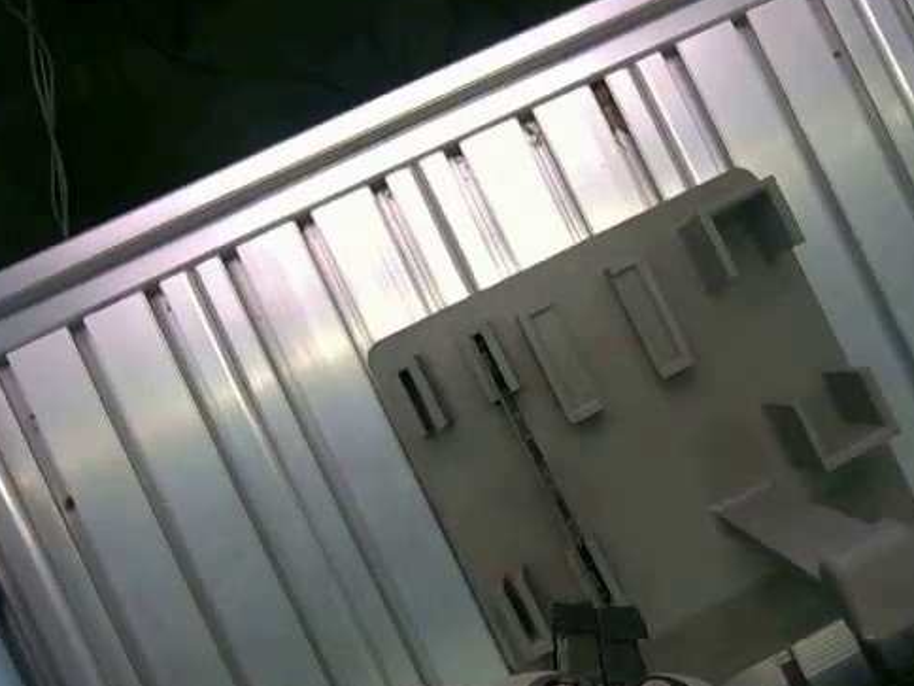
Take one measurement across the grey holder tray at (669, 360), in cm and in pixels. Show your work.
Actual span ≈ 21.3 cm
Opposite edges: (560, 256), (759, 658)
Apparent span = sqrt((759 - 560)^2 + (658 - 256)^2) = 449 px
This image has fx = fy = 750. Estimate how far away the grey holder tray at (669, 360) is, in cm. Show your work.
Depth = focal length * actual span / apparent span = 750 * 21.3 / 449 = 35.6 cm
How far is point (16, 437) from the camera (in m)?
0.35
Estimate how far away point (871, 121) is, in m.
0.38
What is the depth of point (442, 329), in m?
0.35
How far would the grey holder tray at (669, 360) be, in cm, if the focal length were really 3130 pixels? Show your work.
Depth = focal length * actual span / apparent span = 3130 * 21.3 / 449 = 148.5 cm
